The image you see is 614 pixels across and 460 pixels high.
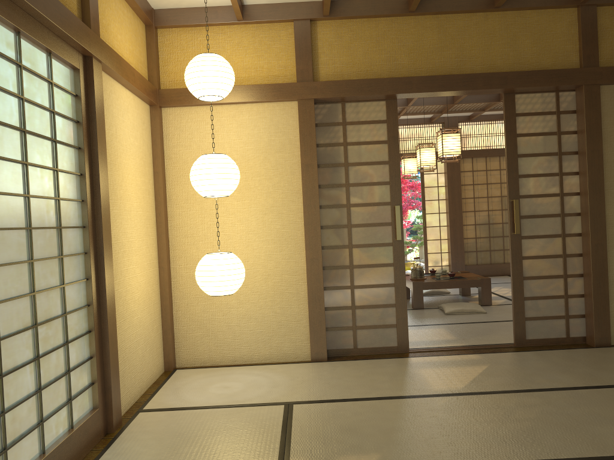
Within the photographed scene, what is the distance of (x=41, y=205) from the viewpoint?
2.57 metres

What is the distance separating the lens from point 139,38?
4246 millimetres

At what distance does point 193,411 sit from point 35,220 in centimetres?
162

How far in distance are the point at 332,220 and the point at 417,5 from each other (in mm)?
1904

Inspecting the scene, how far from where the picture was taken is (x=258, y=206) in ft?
14.9

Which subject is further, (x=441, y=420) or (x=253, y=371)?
(x=253, y=371)

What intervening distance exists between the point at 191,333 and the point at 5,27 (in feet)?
9.42

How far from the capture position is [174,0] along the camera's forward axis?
4310mm

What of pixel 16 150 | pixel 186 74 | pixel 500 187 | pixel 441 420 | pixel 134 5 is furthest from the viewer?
pixel 500 187

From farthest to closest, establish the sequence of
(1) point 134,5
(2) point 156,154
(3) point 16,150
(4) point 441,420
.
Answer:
(2) point 156,154 → (1) point 134,5 → (4) point 441,420 → (3) point 16,150

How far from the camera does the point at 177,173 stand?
14.9 feet

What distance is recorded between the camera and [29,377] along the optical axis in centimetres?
238

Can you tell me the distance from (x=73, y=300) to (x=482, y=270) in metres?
8.36

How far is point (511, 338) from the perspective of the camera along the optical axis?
497 centimetres

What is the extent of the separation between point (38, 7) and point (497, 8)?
11.7 ft

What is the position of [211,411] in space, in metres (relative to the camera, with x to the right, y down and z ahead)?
(-0.61, 1.17, 3.40)

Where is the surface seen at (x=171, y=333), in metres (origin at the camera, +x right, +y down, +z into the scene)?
(-1.14, 0.87, 4.47)

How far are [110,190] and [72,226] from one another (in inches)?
24.3

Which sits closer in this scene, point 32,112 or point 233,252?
point 32,112

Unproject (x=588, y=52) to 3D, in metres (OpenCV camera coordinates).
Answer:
(2.38, -1.50, 4.49)

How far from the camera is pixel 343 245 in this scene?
184 inches

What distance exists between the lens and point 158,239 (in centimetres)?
445

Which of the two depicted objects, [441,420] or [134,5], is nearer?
[441,420]
